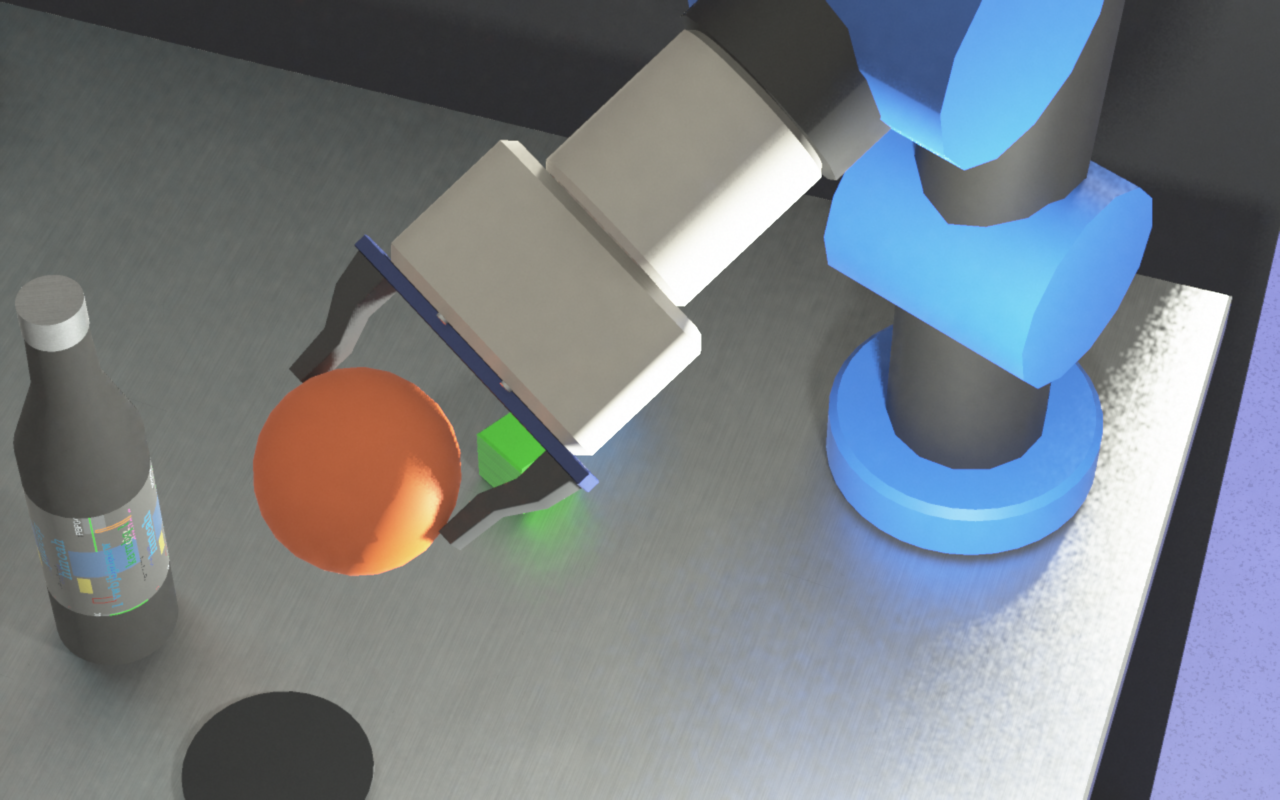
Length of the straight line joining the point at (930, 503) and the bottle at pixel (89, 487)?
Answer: approx 1.4 ft
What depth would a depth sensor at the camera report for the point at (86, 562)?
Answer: Roughly 4.7 ft from the viewpoint.
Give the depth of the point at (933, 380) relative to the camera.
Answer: Its depth is about 4.9 ft.
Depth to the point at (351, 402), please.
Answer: 3.5 ft, roughly.
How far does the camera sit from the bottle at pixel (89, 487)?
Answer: About 4.6 ft.
